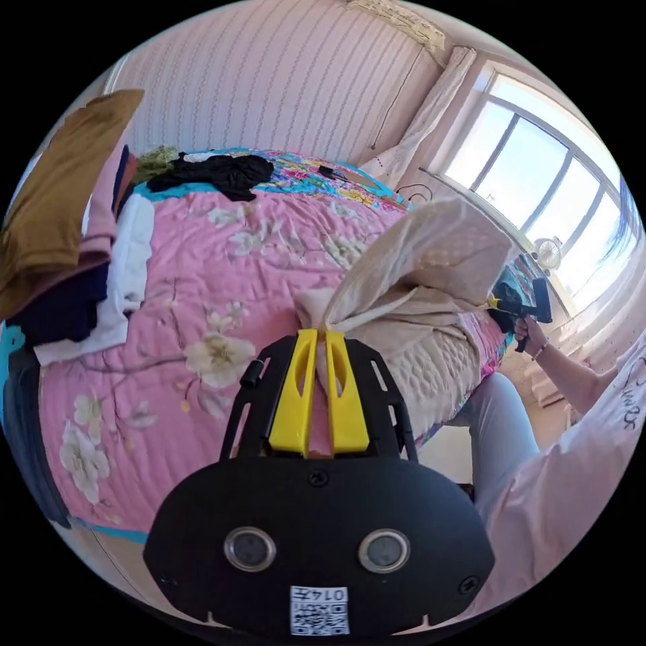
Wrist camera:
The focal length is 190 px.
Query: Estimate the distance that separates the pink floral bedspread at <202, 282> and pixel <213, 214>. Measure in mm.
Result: 288
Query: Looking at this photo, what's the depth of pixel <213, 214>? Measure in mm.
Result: 439
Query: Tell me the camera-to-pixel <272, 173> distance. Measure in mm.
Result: 802
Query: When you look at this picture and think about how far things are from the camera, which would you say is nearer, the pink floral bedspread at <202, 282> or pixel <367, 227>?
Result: pink floral bedspread at <202, 282>
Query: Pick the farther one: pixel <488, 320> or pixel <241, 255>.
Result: pixel <488, 320>
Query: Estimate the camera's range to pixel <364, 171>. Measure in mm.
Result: 1574
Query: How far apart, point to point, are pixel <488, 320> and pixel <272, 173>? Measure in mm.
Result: 1283
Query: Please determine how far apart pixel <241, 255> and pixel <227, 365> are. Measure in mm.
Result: 272
